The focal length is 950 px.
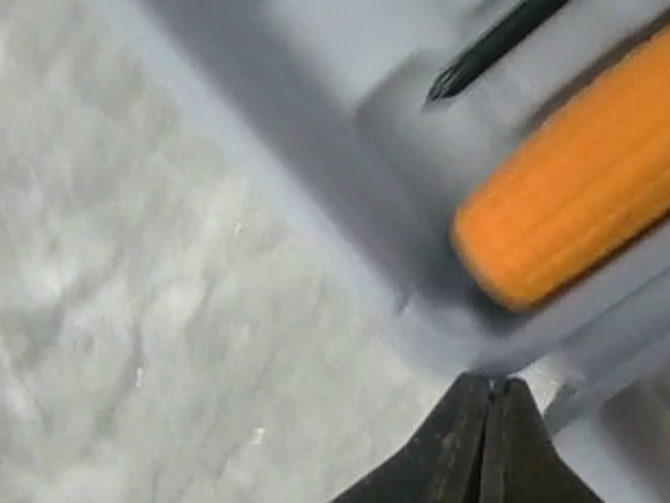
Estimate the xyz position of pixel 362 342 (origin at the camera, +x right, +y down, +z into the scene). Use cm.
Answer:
(0.6, 1.7, 17.8)

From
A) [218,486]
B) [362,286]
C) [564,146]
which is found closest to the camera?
[564,146]

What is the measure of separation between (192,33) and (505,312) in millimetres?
71

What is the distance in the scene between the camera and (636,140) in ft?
0.41

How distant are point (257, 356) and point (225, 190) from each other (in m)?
0.03

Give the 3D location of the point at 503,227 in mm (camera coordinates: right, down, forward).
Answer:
(25, -3, 135)

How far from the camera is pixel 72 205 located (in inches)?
7.35

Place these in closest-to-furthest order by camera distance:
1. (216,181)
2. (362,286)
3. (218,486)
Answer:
(362,286)
(216,181)
(218,486)

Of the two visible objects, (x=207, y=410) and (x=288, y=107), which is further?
(x=207, y=410)

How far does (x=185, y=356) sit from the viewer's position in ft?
0.62

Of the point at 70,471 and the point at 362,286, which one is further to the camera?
the point at 70,471

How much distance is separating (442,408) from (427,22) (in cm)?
6.5

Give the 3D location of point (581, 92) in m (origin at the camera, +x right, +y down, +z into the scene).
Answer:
(0.036, -0.023, 0.134)

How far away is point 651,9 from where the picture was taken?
13.1 cm

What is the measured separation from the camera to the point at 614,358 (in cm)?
14.2

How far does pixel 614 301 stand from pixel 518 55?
0.04m

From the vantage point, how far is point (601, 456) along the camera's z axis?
15.9 centimetres

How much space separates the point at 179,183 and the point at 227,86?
2.3cm

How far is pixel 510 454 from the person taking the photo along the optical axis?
0.343 ft

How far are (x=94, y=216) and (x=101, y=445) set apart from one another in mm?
49

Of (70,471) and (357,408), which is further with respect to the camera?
(70,471)

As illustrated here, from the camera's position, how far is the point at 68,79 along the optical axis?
178mm

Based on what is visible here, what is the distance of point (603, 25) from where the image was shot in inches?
5.47
